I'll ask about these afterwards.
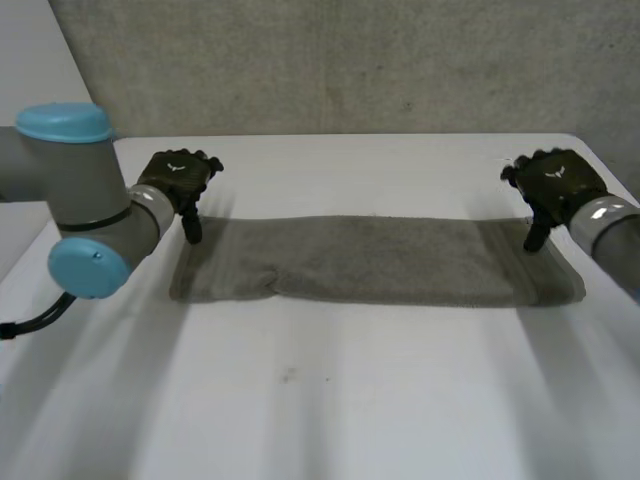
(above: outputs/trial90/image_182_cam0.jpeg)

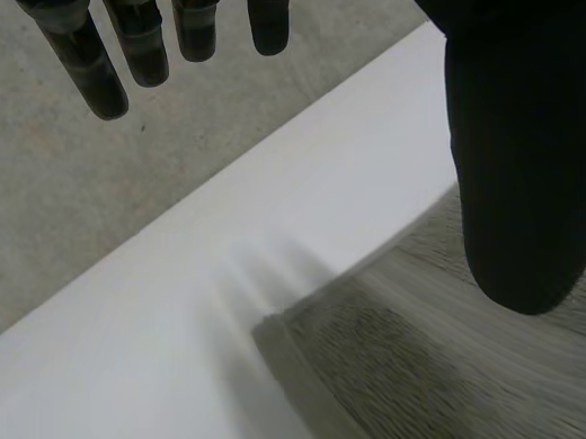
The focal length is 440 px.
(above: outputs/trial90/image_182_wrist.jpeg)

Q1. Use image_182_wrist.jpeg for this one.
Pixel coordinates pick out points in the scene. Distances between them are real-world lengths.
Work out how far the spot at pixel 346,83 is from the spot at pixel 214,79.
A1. A string stretched from the spot at pixel 346,83 to the spot at pixel 214,79 would measure 0.180 m.

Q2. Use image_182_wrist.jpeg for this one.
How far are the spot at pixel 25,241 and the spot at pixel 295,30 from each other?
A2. The segment joining the spot at pixel 25,241 and the spot at pixel 295,30 has a length of 0.423 m.

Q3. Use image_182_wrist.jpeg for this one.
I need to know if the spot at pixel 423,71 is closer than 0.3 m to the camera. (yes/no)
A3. No

